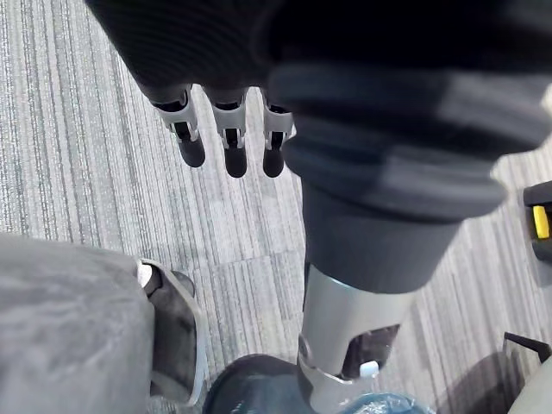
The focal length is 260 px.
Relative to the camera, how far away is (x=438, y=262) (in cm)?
7.0

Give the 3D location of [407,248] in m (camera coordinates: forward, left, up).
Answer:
(0.062, -0.029, -0.008)

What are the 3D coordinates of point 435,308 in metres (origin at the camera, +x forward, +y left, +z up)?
(0.684, -0.398, -0.244)

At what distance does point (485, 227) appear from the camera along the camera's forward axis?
860mm

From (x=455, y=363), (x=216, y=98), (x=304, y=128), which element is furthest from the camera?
(x=455, y=363)

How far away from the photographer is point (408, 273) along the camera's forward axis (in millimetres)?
66

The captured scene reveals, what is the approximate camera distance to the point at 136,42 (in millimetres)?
68

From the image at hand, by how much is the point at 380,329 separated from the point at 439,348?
0.77m

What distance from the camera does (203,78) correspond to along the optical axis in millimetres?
77

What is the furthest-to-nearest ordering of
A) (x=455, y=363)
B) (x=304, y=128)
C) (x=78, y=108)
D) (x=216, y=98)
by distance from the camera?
(x=455, y=363), (x=78, y=108), (x=216, y=98), (x=304, y=128)

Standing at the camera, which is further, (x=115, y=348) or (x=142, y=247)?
(x=142, y=247)

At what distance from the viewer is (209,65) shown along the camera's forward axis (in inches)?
2.76

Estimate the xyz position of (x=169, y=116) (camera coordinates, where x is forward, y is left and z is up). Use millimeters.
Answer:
(129, 55, 48)

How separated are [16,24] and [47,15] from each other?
0.140ft

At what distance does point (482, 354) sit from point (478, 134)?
3.236ft

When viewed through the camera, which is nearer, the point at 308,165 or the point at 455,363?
the point at 308,165

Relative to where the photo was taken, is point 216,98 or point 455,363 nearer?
point 216,98

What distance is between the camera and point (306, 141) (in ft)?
0.20

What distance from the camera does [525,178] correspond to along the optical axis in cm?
108.4

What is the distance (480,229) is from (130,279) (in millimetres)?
1032

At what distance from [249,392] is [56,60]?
53.9 centimetres

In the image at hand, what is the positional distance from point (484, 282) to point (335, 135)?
1000mm

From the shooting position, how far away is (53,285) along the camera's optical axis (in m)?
0.06
